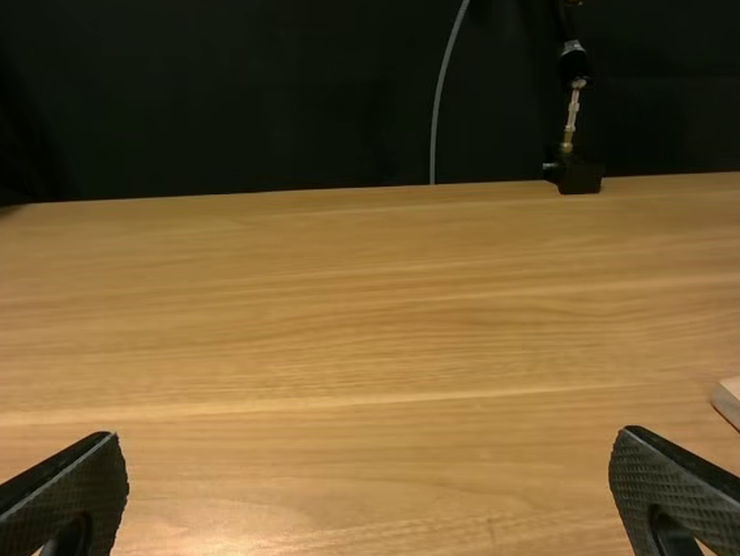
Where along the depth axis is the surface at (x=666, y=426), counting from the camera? roughly 28.8 centimeters
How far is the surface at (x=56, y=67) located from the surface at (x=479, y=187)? roughly 53.9 centimeters
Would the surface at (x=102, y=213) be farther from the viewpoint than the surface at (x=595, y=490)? yes
